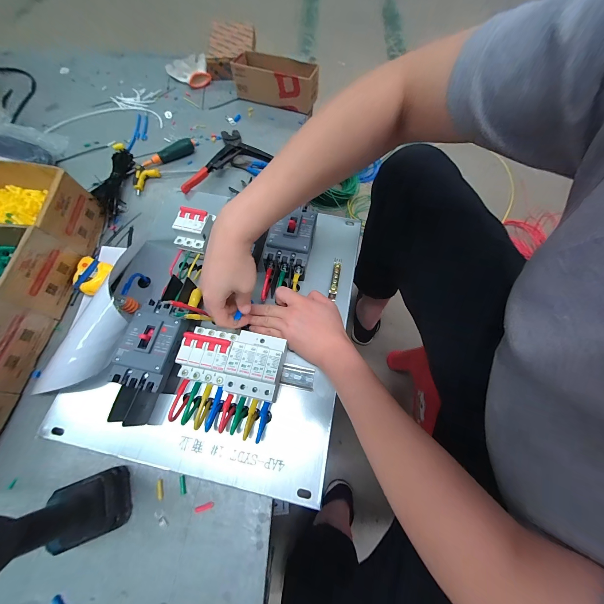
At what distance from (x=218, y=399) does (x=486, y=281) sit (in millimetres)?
536

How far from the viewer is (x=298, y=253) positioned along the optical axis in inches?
17.34

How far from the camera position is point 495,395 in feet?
1.201

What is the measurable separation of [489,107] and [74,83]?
120.7 centimetres

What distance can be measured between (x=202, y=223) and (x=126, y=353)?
238 millimetres

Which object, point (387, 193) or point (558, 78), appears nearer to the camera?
point (558, 78)

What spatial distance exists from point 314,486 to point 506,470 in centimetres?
23.5

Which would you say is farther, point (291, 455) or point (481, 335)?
point (481, 335)

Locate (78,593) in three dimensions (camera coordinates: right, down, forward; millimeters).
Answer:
(-283, 369, 325)

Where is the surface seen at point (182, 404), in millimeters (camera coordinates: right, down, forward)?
(-183, 156, 392)

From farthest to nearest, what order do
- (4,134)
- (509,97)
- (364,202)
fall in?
(364,202), (4,134), (509,97)

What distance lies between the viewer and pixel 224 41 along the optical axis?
32.18 inches

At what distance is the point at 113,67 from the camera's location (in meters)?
0.855

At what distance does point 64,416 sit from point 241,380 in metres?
0.292

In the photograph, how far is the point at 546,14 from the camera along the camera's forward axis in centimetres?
19.1

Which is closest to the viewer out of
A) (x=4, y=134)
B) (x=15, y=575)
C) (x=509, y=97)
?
(x=509, y=97)

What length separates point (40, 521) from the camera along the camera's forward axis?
271 millimetres

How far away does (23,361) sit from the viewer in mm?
421

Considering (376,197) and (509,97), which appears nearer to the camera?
(509,97)

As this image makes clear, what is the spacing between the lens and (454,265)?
539 mm

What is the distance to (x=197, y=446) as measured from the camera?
375mm

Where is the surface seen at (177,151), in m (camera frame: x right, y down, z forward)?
(-0.315, -0.382, 0.650)

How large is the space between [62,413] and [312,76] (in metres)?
0.914
